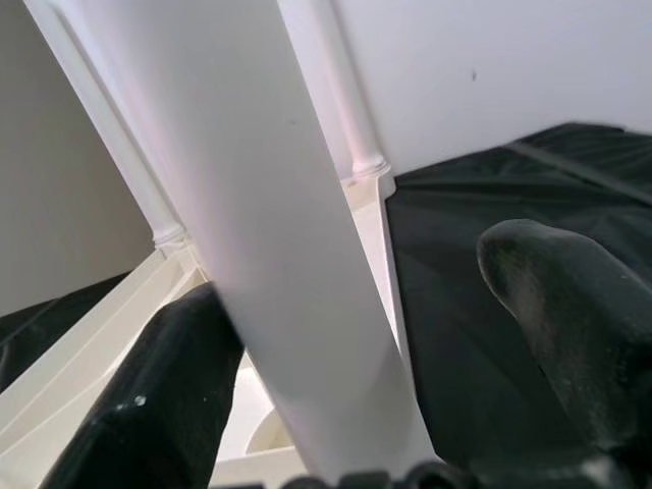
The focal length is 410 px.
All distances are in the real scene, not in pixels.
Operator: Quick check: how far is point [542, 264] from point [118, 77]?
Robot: Roughly 8.2 cm.
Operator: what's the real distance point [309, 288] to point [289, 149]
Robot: Roughly 2.7 cm.
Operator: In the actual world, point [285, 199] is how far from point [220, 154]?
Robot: Roughly 1.4 cm.
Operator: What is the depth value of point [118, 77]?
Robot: Roughly 7.1 cm.
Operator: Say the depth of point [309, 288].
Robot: Roughly 8.0 cm.
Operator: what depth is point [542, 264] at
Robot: Roughly 7.6 cm.
